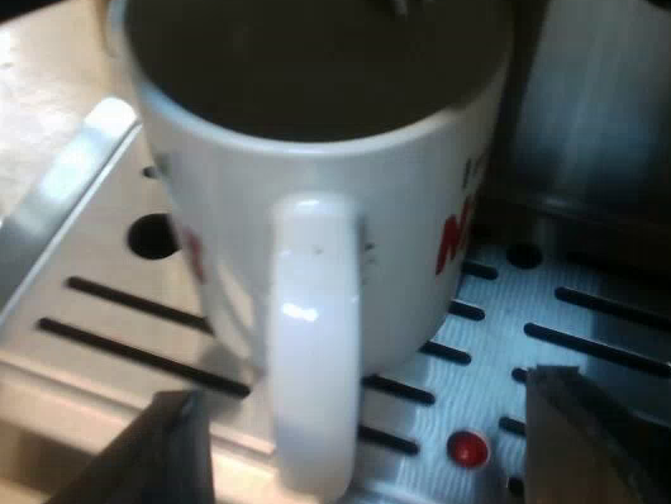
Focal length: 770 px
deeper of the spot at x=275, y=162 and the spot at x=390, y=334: The spot at x=390, y=334
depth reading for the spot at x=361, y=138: 141 mm
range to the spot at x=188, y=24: 155 mm
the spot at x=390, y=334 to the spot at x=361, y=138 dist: 71 mm
